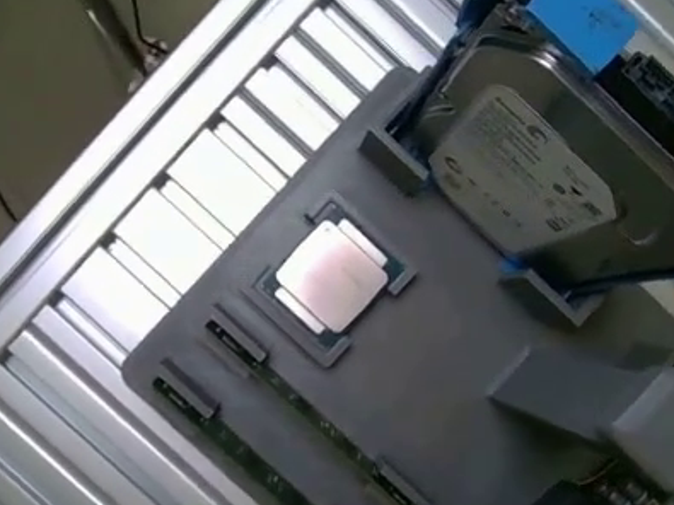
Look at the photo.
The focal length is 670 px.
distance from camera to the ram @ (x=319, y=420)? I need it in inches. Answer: 12.9 inches
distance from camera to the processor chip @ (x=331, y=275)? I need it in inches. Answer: 12.4 inches
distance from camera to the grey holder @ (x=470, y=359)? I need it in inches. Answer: 12.9 inches
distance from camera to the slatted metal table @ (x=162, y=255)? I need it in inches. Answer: 13.2 inches
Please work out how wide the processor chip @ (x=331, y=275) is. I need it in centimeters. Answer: 4.9 centimeters
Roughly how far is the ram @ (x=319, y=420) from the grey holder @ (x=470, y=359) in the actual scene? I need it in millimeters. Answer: 79 millimeters
